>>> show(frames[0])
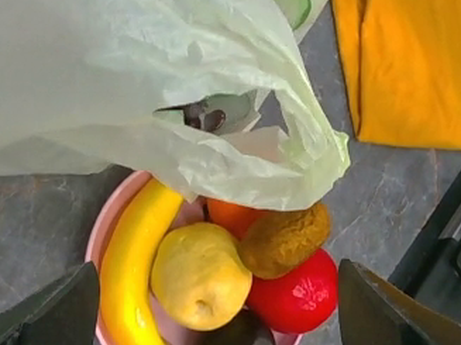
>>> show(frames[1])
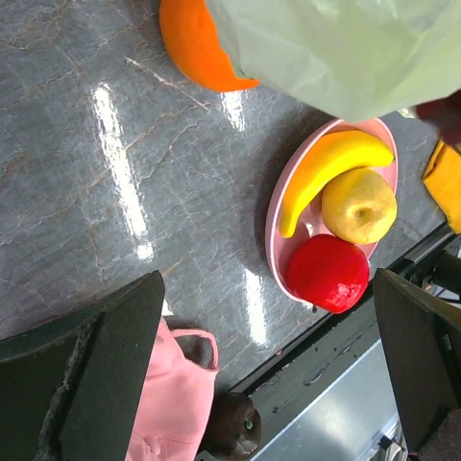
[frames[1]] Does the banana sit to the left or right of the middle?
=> Right.
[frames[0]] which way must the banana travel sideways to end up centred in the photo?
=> Right.
